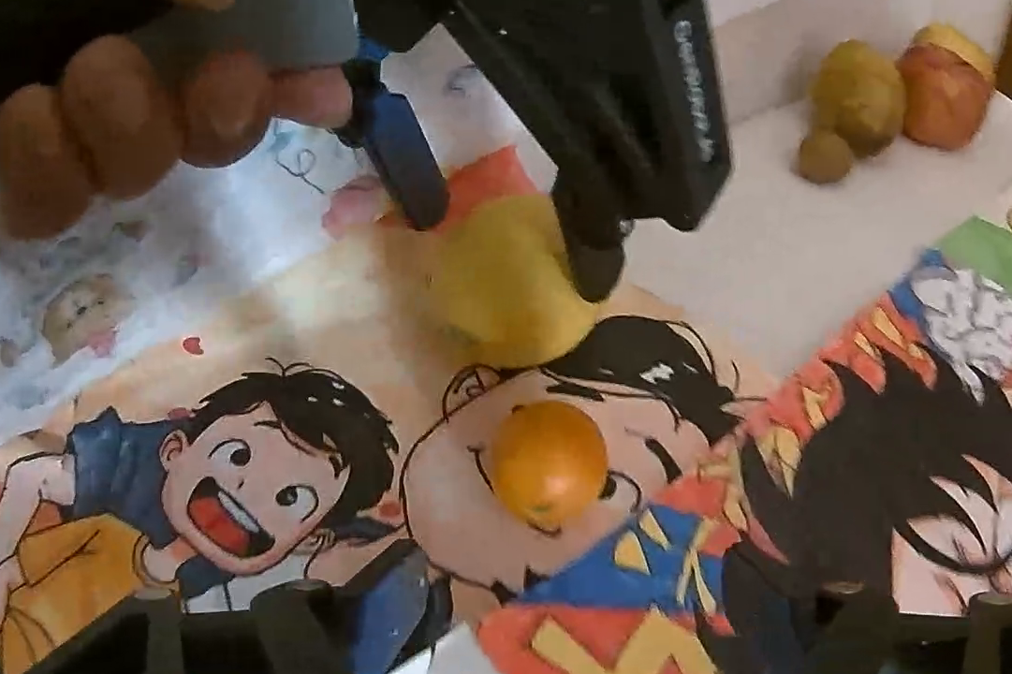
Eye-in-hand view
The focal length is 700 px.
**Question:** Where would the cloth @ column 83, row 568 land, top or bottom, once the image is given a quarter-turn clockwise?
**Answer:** Top

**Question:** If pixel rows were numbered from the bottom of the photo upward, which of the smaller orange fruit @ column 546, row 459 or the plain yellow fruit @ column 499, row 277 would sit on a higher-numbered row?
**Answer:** The plain yellow fruit

